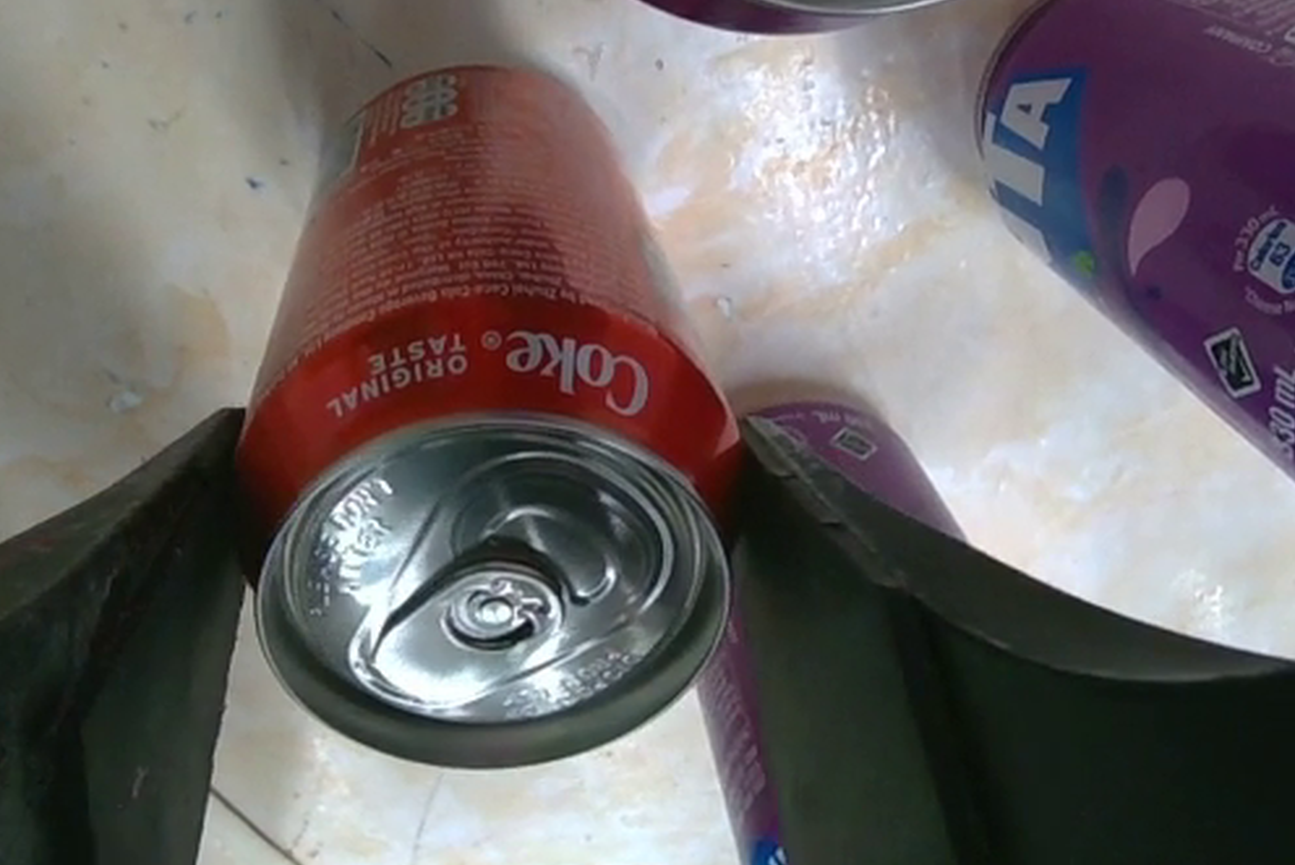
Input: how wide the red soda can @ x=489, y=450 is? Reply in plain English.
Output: About 5.6 cm across.
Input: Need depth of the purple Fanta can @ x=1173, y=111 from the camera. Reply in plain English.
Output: Somewhere near 15.4 cm.
